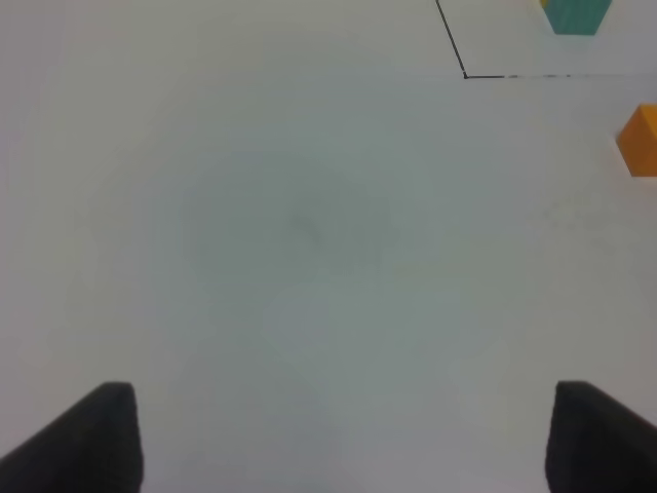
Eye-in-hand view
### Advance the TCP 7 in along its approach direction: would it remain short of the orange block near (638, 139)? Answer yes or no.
Yes.

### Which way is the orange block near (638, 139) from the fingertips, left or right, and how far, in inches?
9.2 in to the right.

